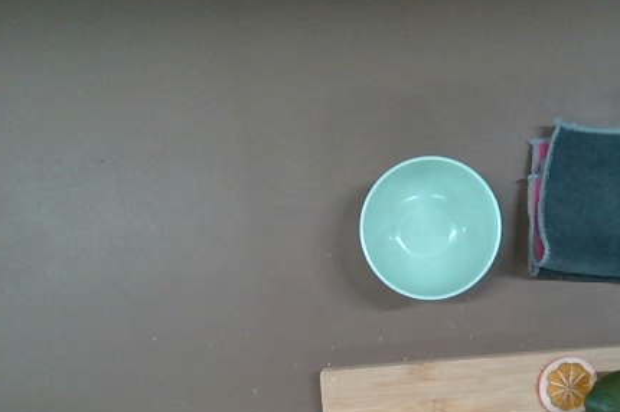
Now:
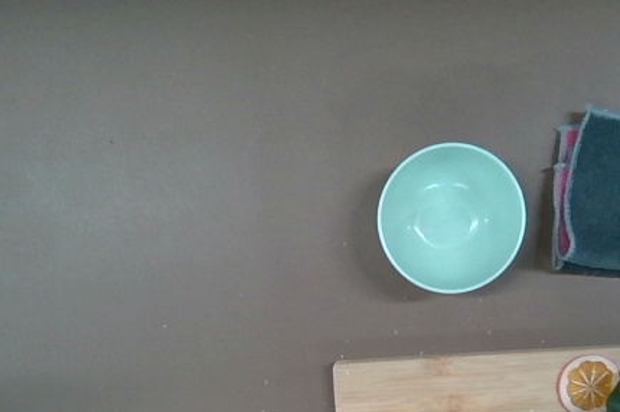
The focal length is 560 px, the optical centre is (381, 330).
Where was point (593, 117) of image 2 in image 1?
[563, 130]
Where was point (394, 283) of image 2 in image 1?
[378, 291]
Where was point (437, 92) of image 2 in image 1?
[415, 109]
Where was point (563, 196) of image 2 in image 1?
[537, 205]
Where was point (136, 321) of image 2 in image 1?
[127, 334]
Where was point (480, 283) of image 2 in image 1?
[460, 289]
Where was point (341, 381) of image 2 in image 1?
[328, 387]
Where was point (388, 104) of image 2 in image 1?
[368, 121]
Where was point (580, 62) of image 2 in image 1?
[549, 79]
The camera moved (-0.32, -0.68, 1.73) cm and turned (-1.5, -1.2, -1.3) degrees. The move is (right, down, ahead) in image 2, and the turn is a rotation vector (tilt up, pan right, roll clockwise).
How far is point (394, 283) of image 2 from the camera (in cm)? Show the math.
Same point in image 1: (378, 291)
Lens distortion: small
Without the rotation = (378, 291) rotated by (1.5, 1.2, 1.3) degrees = (391, 276)
Shift in y = 276 - 283 = -7 px, too small to triangulate
Estimated depth: about 51.0 cm
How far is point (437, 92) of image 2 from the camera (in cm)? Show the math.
Same point in image 1: (415, 109)
Lens distortion: small
Without the rotation = (415, 109) rotated by (1.5, 1.2, 1.3) degrees = (432, 92)
Shift in x = 432 - 437 = -5 px, too small to triangulate
Estimated depth: about 48.5 cm
